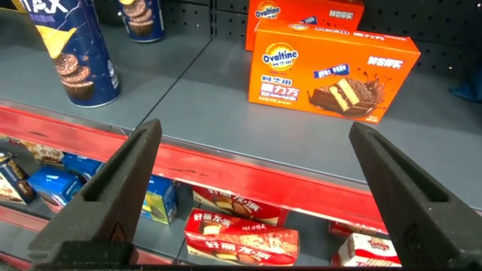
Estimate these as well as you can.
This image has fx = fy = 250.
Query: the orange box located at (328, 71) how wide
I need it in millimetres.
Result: About 99 millimetres.
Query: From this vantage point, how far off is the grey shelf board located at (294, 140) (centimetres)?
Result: It's 28.1 centimetres away.
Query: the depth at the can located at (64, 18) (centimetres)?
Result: 24.5 centimetres.
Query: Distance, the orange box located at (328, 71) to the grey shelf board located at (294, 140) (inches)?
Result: About 3.4 inches apart.
